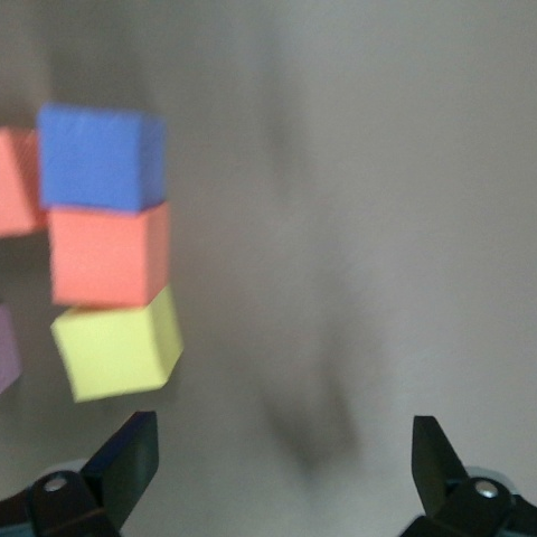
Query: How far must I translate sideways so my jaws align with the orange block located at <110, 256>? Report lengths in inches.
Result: left: 4.8
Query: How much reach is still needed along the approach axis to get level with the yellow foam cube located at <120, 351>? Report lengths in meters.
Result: 0.131
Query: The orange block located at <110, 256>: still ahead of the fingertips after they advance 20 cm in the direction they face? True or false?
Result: false
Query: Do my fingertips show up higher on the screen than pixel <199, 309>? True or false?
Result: false
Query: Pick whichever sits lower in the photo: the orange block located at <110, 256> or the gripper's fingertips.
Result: the gripper's fingertips
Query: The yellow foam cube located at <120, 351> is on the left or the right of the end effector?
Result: left
